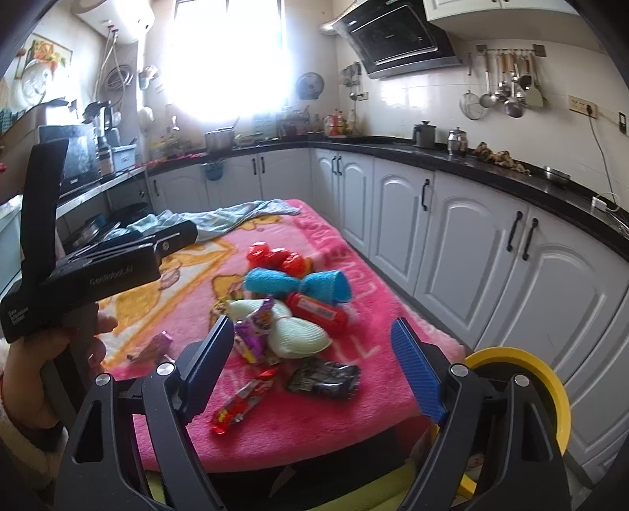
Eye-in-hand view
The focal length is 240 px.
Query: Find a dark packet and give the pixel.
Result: column 324, row 379
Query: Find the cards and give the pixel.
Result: I can't see the cards here.
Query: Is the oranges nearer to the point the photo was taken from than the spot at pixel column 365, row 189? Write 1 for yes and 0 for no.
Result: I can't tell, because I don't see any oranges.
